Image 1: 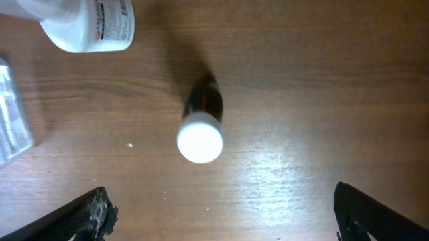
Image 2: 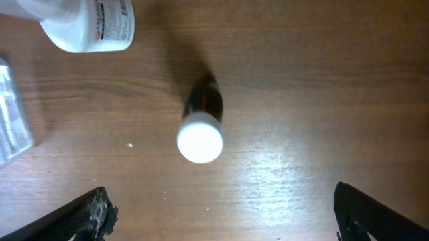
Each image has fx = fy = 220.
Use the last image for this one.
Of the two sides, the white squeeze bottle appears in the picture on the left.
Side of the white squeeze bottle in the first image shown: left.
